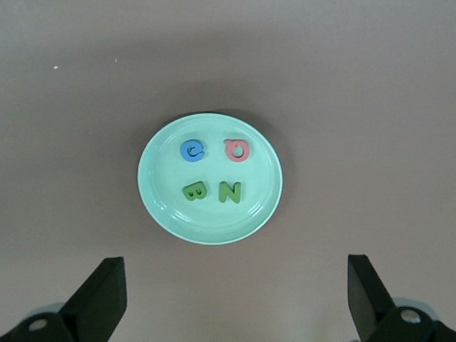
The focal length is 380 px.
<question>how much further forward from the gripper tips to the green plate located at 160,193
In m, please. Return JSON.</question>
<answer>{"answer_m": 0.37}</answer>
